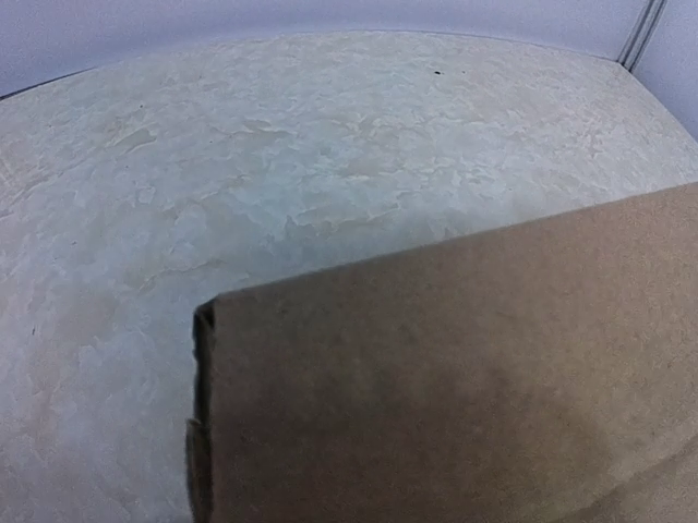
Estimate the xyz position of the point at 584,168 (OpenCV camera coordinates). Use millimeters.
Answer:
(233, -94, 328)

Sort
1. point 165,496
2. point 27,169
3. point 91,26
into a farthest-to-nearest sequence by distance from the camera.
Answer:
point 91,26 > point 27,169 > point 165,496

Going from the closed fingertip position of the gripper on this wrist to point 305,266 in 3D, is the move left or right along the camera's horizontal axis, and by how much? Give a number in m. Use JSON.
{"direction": "left", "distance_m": 0.029}

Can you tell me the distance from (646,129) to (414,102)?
355 millimetres

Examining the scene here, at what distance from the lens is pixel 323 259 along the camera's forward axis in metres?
0.245

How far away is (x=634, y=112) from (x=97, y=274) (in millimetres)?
661

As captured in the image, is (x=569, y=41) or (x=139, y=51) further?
(x=569, y=41)

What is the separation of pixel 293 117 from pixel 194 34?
257mm

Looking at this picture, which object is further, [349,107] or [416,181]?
[349,107]

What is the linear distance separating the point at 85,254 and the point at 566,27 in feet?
2.466

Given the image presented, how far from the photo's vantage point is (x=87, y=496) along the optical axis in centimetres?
14.9

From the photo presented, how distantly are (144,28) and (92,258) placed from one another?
0.354 m

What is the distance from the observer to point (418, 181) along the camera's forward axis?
0.956ft

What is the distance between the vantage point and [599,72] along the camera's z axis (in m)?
0.487

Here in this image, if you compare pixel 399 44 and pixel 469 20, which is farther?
pixel 469 20

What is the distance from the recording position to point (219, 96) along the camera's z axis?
341 mm

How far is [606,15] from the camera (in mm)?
489

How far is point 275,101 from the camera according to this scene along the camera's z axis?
339 millimetres

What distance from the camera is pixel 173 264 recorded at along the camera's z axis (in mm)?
235

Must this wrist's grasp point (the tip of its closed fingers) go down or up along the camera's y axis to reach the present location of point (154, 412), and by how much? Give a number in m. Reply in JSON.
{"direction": "down", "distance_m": 0.032}

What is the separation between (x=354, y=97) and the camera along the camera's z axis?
350 millimetres

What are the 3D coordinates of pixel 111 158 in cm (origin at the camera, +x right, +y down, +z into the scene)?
(-21.0, -9.1, 28.7)

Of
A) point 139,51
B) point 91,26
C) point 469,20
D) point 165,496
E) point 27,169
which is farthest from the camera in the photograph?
point 469,20

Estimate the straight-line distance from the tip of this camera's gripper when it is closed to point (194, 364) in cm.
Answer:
13.8

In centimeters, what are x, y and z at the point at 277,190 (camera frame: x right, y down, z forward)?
(-5.3, -5.3, 27.5)

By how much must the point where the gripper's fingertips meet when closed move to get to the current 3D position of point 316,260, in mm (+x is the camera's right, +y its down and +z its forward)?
(-22, -52, 150)

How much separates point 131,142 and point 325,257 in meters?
0.218
